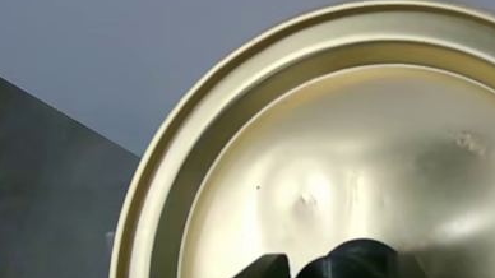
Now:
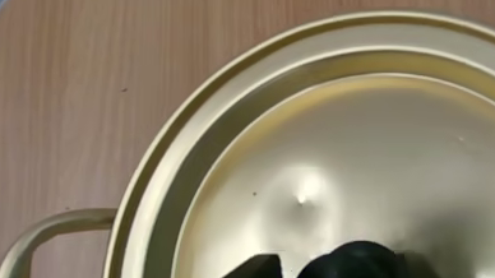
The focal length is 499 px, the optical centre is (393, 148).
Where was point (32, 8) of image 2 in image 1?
hidden
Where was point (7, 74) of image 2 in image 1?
hidden
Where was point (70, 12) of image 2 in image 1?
hidden
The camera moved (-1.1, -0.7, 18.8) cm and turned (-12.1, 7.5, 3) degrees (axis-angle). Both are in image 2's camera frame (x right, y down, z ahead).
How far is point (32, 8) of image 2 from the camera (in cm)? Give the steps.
In image 1: hidden, so can't triangulate
Depth ≈ 29.1 cm
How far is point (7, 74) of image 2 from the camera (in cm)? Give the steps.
In image 1: hidden, so can't triangulate
Depth ≈ 28.1 cm
